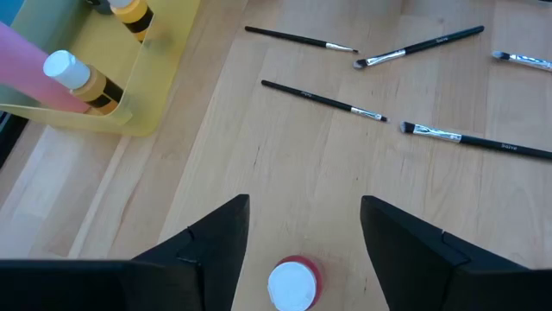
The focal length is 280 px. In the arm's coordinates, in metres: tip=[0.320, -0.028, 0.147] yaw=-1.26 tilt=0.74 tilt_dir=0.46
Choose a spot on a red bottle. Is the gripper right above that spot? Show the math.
Red bottle: at (292, 282)
Where the gripper would land: (314, 242)
Error right in the picture ≈ -0.011 m
Error up in the picture ≈ -0.030 m
Picture right, in the arm's axes = (cos(yaw), sin(yaw)) = (cos(-1.26), sin(-1.26)) = (0.306, -0.952)
Picture up, in the arm's axes = (-sin(yaw), cos(yaw)) = (0.952, 0.306)
Move = error right · picture right + error up · picture up = -0.011 · (0.306, -0.952) + (-0.030) · (0.952, 0.306) = (-0.032, 0.001) m
Goal = tip + move = (0.320, -0.028) + (-0.032, 0.001) = (0.288, -0.027) m
Distance to move = √((-0.032)² + 0.001²) = 0.032 m
Lined up (within 0.02 m)? 0.032 ≥ 0.02, so no
